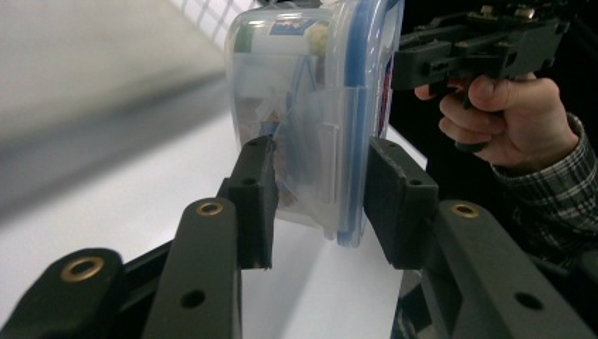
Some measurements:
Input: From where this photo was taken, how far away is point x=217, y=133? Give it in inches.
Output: Roughly 11.7 inches.
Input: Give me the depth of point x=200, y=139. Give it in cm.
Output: 28.1 centimetres or so.
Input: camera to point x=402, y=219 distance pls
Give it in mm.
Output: The depth is 81 millimetres.
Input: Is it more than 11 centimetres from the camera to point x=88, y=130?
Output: yes
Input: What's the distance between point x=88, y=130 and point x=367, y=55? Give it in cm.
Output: Close to 21.9 centimetres.
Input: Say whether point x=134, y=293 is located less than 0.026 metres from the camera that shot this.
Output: no
